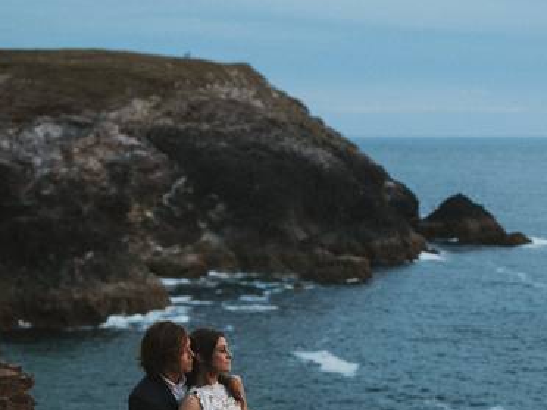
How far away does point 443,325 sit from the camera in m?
70.7

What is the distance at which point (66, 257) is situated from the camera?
2905 inches

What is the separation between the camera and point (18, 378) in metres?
27.3

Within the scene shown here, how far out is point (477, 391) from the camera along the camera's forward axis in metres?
54.0

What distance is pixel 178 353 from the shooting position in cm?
1318

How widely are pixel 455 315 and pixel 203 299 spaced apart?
1890 cm

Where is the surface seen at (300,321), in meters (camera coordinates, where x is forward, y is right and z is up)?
(72.39, 1.86, -7.98)

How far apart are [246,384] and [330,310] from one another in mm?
22394

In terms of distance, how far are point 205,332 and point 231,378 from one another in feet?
2.18

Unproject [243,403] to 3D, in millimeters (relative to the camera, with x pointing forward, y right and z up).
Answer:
(13574, -387, -2554)

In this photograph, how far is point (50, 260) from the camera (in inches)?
2886

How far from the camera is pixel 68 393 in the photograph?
2130 inches

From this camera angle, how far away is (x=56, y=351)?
207 ft

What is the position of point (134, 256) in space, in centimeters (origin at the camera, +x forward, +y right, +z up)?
(7788, -981, -379)

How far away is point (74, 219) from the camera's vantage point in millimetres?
76240
